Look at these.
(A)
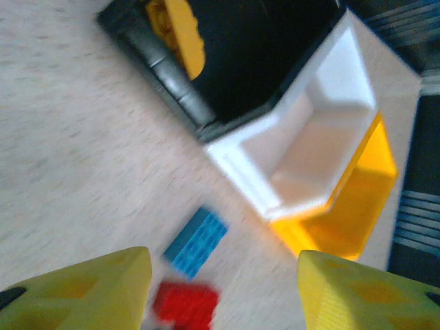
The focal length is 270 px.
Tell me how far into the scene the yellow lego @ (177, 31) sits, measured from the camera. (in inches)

Around 7.8 in.

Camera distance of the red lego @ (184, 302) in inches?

Around 9.8 in.

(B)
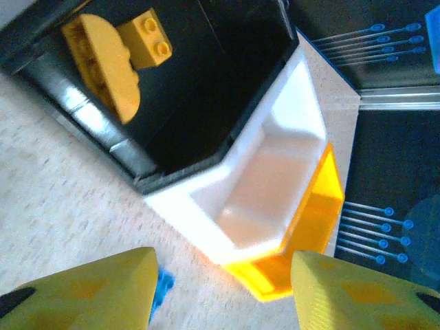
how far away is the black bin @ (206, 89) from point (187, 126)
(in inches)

Around 1.9 in.

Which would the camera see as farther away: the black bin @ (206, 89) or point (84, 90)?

The black bin @ (206, 89).

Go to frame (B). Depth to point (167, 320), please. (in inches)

Around 10.5 in.

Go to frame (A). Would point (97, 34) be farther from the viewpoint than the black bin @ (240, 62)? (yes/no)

No.

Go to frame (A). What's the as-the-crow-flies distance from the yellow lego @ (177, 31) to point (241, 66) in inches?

Around 3.7 in.

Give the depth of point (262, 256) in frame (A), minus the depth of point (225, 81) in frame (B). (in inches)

4.2 in.

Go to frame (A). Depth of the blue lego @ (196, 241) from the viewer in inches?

Around 9.9 in.

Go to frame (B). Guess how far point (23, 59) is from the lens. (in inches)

Around 5.0 in.

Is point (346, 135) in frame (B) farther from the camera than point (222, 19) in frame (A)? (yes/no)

Yes.

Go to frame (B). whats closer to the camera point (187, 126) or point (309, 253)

Point (309, 253).

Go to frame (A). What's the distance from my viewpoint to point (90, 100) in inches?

Around 7.9 in.

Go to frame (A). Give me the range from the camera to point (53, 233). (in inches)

Around 7.7 in.

